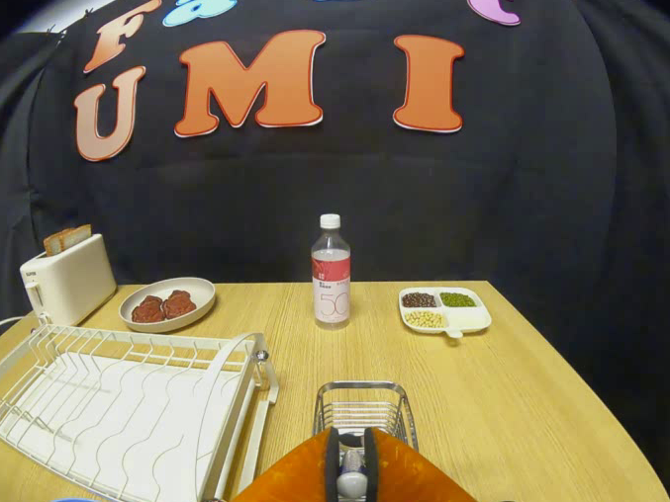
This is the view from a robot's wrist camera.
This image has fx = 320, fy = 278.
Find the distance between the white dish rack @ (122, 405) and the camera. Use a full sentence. From where the picture was taken, the white dish rack @ (122, 405) is about 0.279 metres away.
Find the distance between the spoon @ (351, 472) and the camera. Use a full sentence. From where the picture was taken, the spoon @ (351, 472) is about 0.088 metres away.
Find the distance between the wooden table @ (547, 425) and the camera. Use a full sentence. From where the picture was taken, the wooden table @ (547, 425) is about 0.236 metres away.
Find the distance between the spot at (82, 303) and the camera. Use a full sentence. From where the picture was taken, the spot at (82, 303) is about 0.488 metres away.
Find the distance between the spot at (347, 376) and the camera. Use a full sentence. From where the picture was taken, the spot at (347, 376) is about 0.357 metres away.
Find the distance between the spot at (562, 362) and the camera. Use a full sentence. From where the picture was taken, the spot at (562, 362) is about 0.345 metres away.
